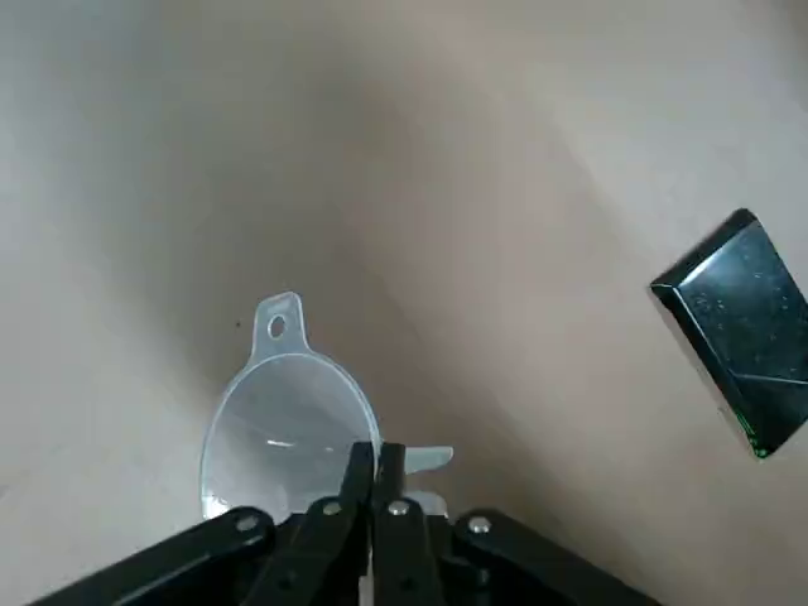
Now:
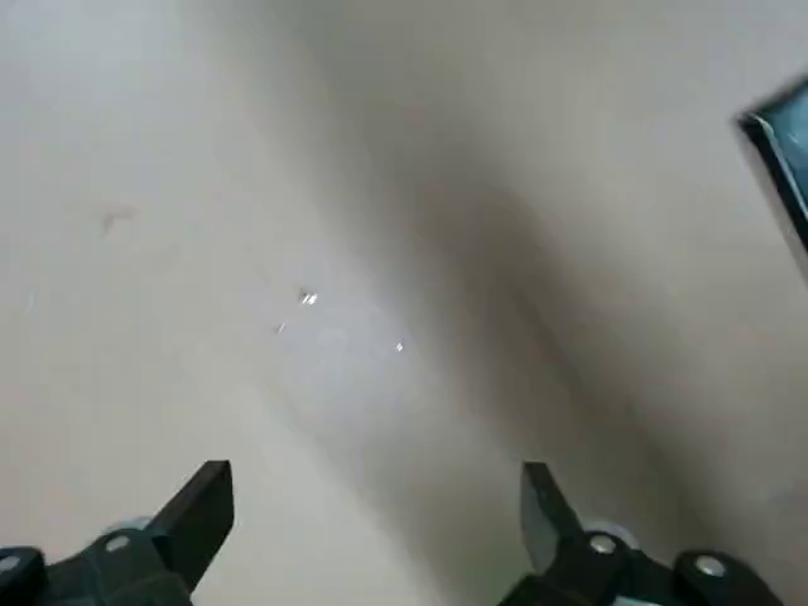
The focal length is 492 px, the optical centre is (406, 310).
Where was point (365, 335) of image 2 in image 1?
hidden
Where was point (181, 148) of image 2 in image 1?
[68, 317]
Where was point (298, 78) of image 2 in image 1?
[231, 242]
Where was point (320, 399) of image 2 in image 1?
out of view
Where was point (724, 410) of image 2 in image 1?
[697, 586]
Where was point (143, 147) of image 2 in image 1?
[12, 316]
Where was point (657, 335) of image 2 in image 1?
[623, 508]
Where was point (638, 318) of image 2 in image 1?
[603, 492]
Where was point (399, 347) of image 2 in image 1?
hidden
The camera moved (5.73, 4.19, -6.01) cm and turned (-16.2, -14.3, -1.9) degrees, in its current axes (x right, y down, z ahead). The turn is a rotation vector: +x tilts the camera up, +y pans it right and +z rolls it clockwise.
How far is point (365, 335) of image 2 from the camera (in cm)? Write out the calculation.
Match in image 1: hidden, so can't triangulate
Depth by eye ≈ 48.5 cm
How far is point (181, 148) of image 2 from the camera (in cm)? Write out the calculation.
Match in image 1: (68, 317)
Lens distortion: small
Corrected for the turn = (68, 317) rotated by (16.2, 14.3, 1.9) degrees = (219, 174)
Shift in x = 219 - 181 = 38 px
Pixels from centre = 219 - 406 = -187 px
Depth = (focal length · move right - pixels from centre · move ahead) / shift = (492 · 5.73 - (-187) · (-6.01)) / 38 = (2819.16 - 1123.87) / 38 = 1695.29 / 38 = 44.6 cm
